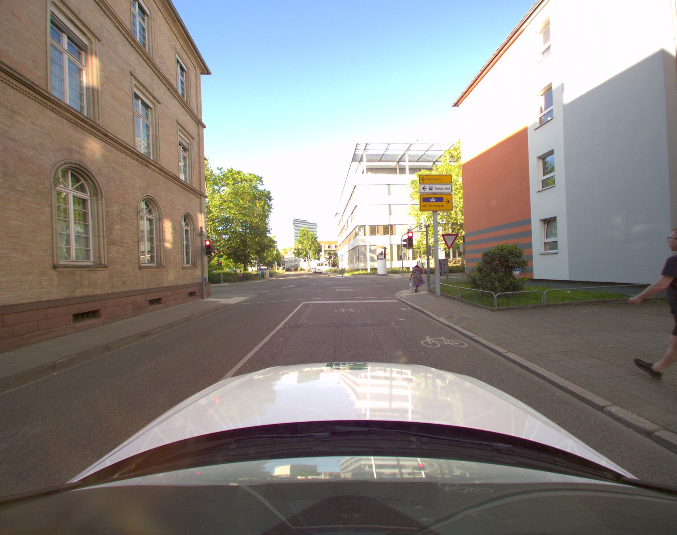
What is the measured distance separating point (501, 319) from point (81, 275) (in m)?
11.4

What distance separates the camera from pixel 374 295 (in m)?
13.3

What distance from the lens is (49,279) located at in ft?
20.4

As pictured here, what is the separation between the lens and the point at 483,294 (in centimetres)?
946

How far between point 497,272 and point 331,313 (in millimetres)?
5912

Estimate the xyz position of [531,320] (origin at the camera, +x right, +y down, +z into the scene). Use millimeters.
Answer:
(4533, 1303, 6114)

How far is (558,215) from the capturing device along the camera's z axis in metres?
10.5

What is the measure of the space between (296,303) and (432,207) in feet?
23.9

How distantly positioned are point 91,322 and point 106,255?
2066 millimetres

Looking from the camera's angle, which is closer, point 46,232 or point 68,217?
point 46,232

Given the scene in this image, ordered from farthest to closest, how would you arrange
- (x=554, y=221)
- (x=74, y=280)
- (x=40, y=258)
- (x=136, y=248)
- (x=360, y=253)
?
(x=360, y=253) > (x=554, y=221) > (x=136, y=248) > (x=74, y=280) > (x=40, y=258)

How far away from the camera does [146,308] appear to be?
949cm

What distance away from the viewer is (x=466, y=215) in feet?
55.5

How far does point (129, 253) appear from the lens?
8901 mm

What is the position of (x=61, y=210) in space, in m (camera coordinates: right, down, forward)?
(-7.55, -1.47, 6.79)

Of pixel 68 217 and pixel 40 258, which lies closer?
pixel 40 258

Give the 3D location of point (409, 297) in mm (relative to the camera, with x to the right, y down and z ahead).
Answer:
(3132, 1446, 11916)

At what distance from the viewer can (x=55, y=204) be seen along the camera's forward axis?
6384mm

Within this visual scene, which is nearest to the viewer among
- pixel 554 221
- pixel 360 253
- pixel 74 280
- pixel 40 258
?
pixel 40 258

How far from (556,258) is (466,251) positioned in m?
6.45

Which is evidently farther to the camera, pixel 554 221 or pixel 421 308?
pixel 554 221

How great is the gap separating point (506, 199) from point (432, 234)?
2005 centimetres

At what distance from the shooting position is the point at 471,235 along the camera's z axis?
16.5 meters
